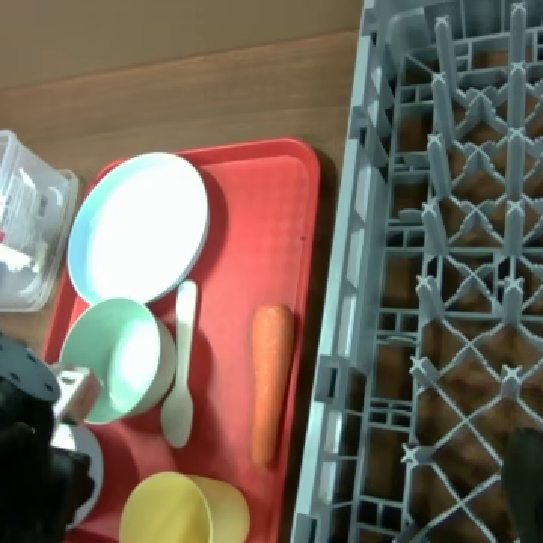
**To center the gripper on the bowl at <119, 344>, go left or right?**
left

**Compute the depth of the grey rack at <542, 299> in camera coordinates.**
about 35.1 centimeters

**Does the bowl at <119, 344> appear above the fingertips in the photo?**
yes

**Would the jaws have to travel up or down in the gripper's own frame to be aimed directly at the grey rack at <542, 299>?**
down

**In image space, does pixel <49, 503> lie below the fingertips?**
yes

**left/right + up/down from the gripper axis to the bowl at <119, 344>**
15.7 centimeters left and 20.6 centimeters down

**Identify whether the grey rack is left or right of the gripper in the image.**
right

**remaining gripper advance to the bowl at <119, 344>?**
about 35.1 centimeters

